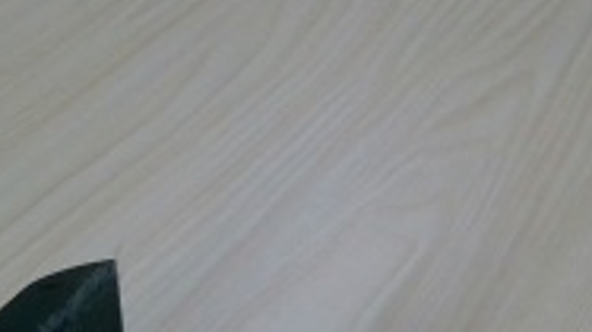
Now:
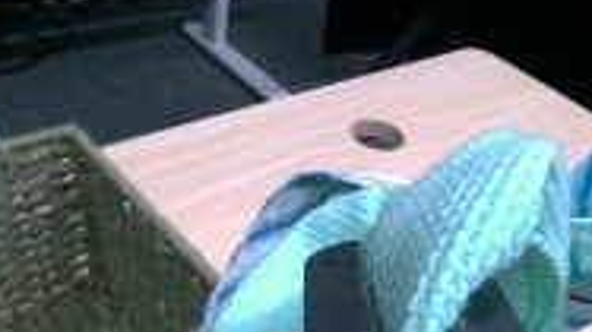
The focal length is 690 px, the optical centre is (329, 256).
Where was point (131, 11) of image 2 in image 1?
out of view
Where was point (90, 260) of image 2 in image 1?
out of view
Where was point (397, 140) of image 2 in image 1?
out of view
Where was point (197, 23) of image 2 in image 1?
out of view
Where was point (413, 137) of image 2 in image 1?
out of view
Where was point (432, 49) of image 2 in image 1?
out of view
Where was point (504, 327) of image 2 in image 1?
on the gripper
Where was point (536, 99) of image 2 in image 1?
out of view
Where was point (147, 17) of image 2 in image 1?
out of view
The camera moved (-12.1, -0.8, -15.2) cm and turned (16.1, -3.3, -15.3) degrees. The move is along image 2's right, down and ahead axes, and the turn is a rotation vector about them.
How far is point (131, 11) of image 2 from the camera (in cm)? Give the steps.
Same point in image 1: out of view, so can't triangulate
Estimated depth ≈ 217.7 cm
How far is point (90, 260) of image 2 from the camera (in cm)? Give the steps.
Same point in image 1: out of view, so can't triangulate
Estimated depth ≈ 40.0 cm
